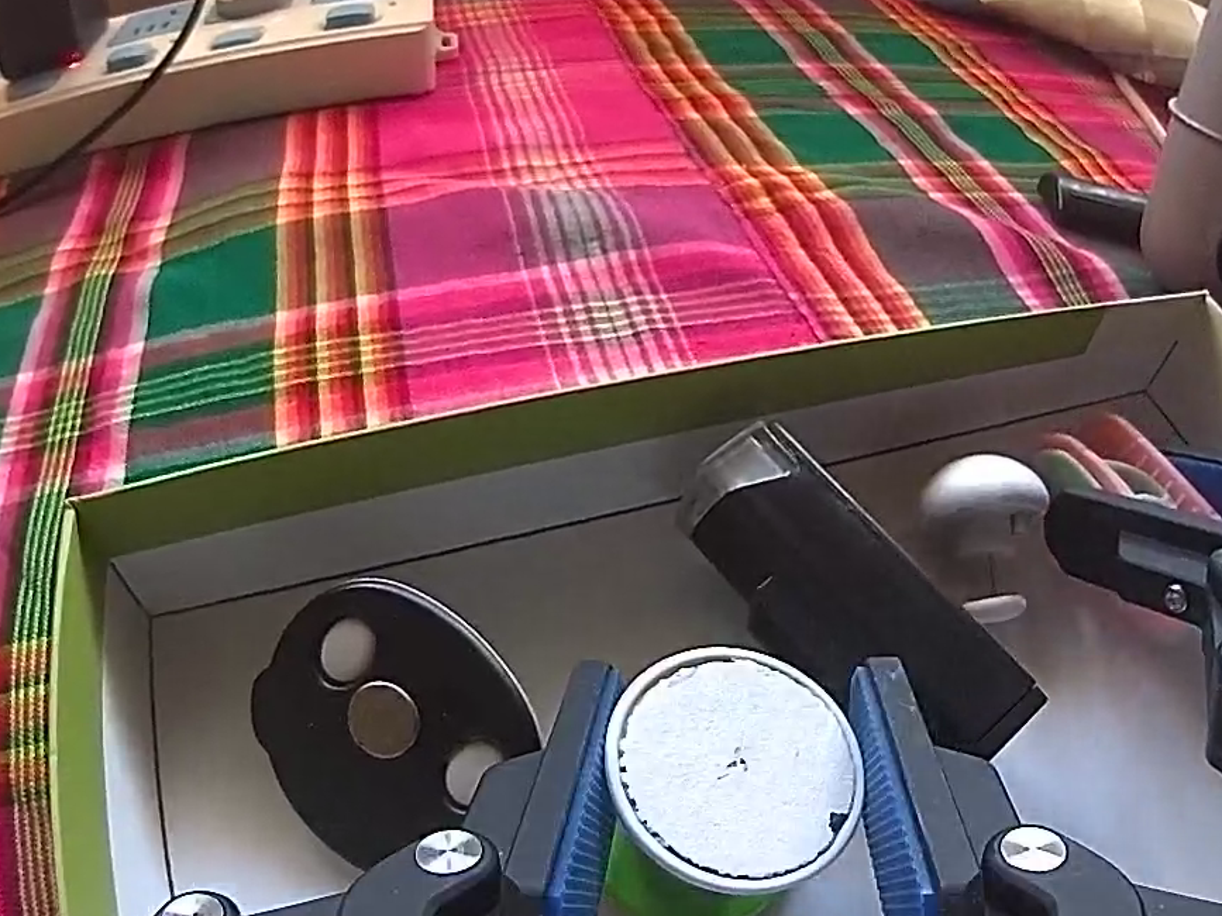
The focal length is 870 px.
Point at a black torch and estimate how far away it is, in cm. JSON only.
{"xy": [849, 592], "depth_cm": 13.0}
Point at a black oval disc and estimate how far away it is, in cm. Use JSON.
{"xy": [391, 719], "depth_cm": 10.6}
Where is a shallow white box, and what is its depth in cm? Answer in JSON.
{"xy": [1187, 367], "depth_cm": 19.6}
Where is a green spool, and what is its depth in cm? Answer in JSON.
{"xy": [732, 782], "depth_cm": 10.2}
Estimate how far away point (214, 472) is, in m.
0.115
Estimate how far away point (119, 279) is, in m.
0.186
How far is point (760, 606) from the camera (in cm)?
13.8
